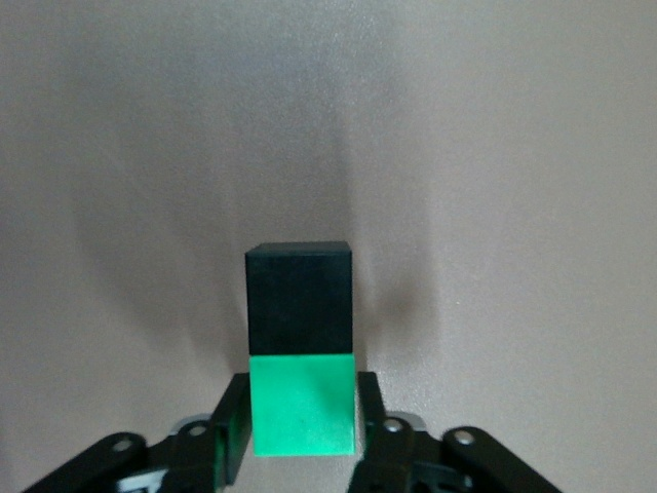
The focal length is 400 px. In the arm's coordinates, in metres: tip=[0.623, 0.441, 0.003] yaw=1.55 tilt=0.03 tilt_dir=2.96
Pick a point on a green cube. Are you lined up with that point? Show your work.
Green cube: at (304, 402)
Going straight down, the gripper lands at: (304, 392)
Offset right in the picture: about 0.002 m
Offset up in the picture: about 0.011 m (measured in the arm's xy plane; from this camera angle, the point appears below the landing spot)
Picture right, in the arm's axes = (cos(yaw), sin(yaw)) = (cos(1.55), sin(1.55)) = (0.021, 1.000)
Picture up, in the arm's axes = (-sin(yaw), cos(yaw)) = (-1.000, 0.021)
Move = offset right * picture right + offset up * picture up = 0.002 * (0.021, 1.000) + 0.011 * (-1.000, 0.021) = (-0.011, 0.002) m
Target = tip + move = (0.623, 0.441) + (-0.011, 0.002) = (0.612, 0.443) m
Distance to move = sqrt((-0.011)^2 + 0.002^2) = 0.011 m
Lined up (within 0.02 m)? 0.011 < 0.02, so yes
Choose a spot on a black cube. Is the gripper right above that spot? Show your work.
Black cube: at (300, 297)
Going straight down, the gripper lands at: (304, 392)
Offset right in the picture: about 0.001 m
Offset up in the picture: about 0.047 m
Picture right, in the arm's axes = (cos(yaw), sin(yaw)) = (cos(1.55), sin(1.55)) = (0.021, 1.000)
Picture up, in the arm's axes = (-sin(yaw), cos(yaw)) = (-1.000, 0.021)
Move = offset right * picture right + offset up * picture up = 0.001 * (0.021, 1.000) + 0.047 * (-1.000, 0.021) = (-0.047, 0.002) m
Target = tip + move = (0.623, 0.441) + (-0.047, 0.002) = (0.576, 0.443) m
Distance to move = sqrt((-0.047)^2 + 0.002^2) = 0.047 m
Lined up (within 0.02 m)? 0.047 >= 0.02, so no
